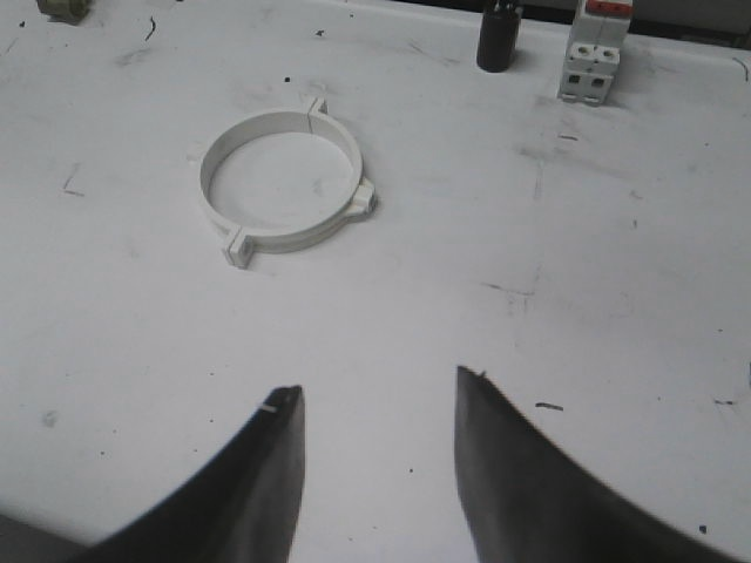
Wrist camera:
**Compute the depth of the breaker in camera coordinates. Use m. Number only.**
0.417

**How much lateral travel brings the tool tip in line with the breaker (m)? Number only. Positive means right.**
+0.158

**What's the end-effector-frame vertical offset between the gripper's line and the breaker (m)? Number only. Positive means up.**
+0.088

